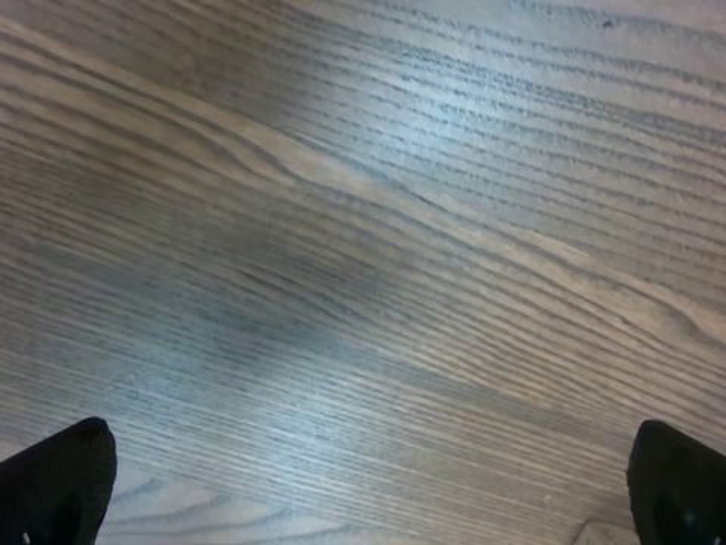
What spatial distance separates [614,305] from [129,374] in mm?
211

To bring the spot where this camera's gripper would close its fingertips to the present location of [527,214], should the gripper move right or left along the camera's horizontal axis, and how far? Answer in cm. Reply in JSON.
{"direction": "right", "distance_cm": 6.7}

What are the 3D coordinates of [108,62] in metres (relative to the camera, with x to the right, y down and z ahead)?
(-0.086, -0.071, 0.166)

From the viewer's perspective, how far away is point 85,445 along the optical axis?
8.8cm

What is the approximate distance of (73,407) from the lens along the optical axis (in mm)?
204

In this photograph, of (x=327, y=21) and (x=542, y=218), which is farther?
(x=542, y=218)

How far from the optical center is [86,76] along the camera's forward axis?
0.167 metres

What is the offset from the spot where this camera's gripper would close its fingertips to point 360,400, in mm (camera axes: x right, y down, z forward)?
(-1, 23, 122)

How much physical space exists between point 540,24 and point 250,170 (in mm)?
119

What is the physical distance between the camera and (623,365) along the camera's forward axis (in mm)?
227

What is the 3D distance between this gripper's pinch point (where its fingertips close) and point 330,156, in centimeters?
11.8

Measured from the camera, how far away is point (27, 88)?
6.54 inches

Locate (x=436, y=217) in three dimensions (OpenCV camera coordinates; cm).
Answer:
(2.9, -2.2, 19.6)

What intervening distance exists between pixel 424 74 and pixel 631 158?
0.092m

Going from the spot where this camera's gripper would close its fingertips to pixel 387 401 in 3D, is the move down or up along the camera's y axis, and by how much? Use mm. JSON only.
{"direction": "down", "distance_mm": 24}

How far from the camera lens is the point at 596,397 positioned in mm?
231

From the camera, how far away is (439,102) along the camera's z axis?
18.2cm

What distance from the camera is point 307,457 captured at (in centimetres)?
22.4

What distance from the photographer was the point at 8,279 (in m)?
0.185

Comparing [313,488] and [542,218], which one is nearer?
[542,218]

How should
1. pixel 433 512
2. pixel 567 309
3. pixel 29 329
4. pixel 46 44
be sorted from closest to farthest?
1. pixel 46 44
2. pixel 29 329
3. pixel 567 309
4. pixel 433 512

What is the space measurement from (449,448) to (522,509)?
0.058m

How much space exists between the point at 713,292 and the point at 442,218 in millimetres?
134

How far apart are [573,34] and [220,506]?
0.817 ft

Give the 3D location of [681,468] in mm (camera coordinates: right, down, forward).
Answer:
(49, 30, 75)

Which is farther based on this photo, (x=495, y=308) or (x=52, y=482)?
(x=495, y=308)

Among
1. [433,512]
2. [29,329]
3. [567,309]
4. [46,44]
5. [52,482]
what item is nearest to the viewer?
[52,482]
